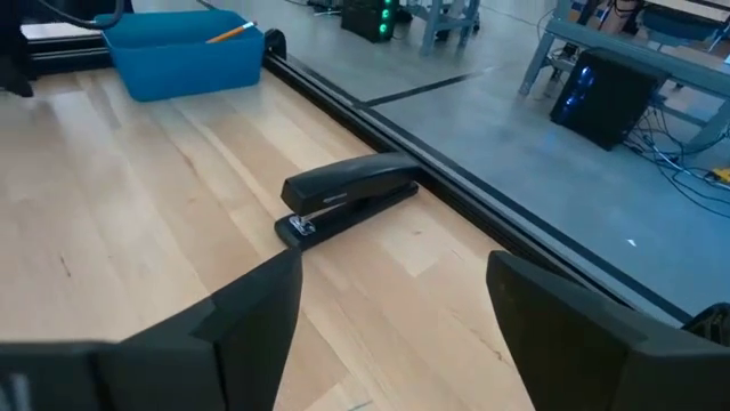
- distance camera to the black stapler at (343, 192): 0.32m
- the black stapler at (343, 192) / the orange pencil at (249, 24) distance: 0.36m
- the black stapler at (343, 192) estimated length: 0.15m
